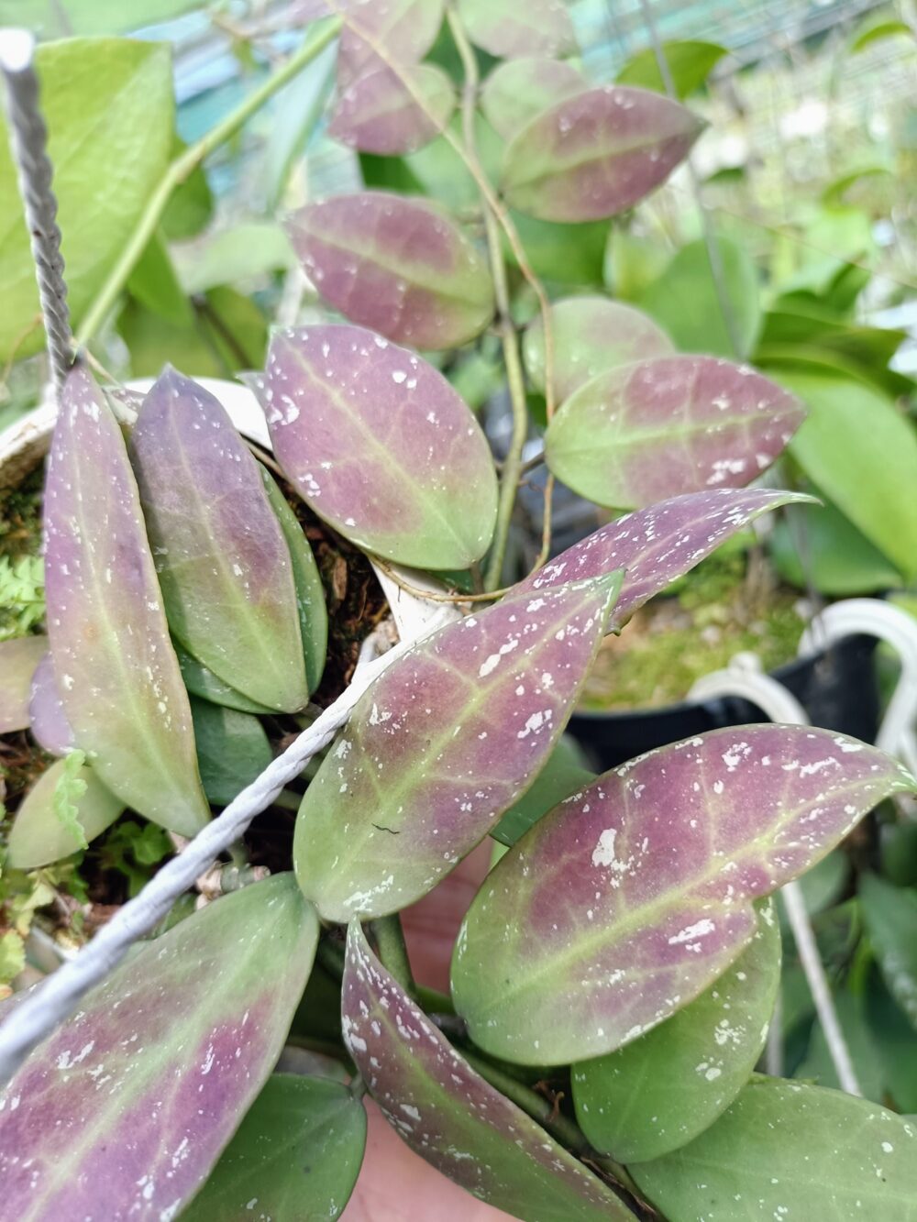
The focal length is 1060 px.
If I drew a straight line from the broad green leaf @ (114, 621) to the black plastic pot @ (805, 677), how long would it be?
A: 26 mm B: 55 mm C: 239 mm D: 114 mm
C
When you look at this picture and think about how far things are from the camera, which would you say is nearer, the black plastic pot or the green leaf @ (682, 1061)?
A: the green leaf B: the black plastic pot
A
camera to the broad green leaf @ (114, 621) distance pls
A: 679 mm B: 353 mm C: 184 mm
C
